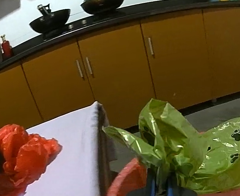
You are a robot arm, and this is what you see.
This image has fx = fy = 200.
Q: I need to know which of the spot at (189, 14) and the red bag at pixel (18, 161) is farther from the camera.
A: The spot at (189, 14).
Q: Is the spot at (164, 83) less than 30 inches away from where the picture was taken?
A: No.
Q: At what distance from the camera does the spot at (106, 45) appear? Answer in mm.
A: Approx. 1135 millimetres.
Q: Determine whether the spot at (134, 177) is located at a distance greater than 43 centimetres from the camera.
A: No.
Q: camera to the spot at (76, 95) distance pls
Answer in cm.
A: Approx. 121.0 centimetres.
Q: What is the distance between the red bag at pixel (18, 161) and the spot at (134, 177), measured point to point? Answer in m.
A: Approx. 0.206 metres.
